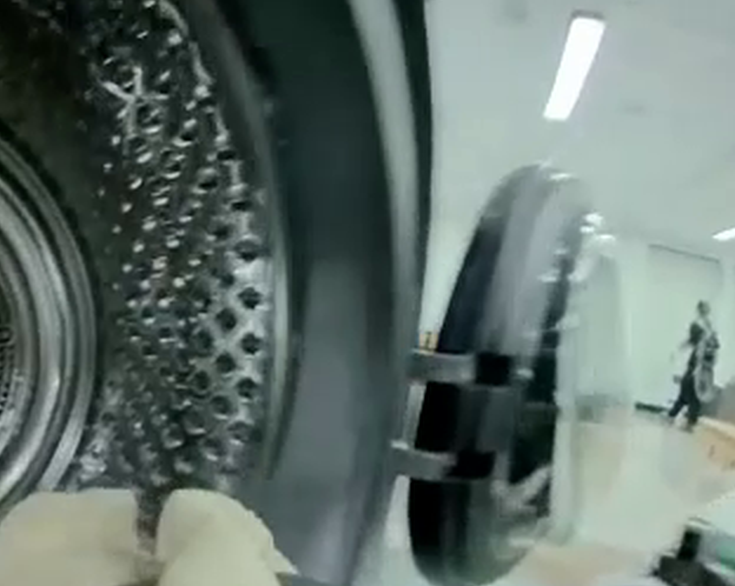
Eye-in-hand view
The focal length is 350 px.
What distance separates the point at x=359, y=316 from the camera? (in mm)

about 222mm

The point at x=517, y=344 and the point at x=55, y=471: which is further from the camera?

the point at x=55, y=471

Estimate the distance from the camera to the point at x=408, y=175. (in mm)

about 188mm

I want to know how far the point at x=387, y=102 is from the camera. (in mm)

about 159mm

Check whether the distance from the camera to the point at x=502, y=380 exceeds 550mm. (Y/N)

N

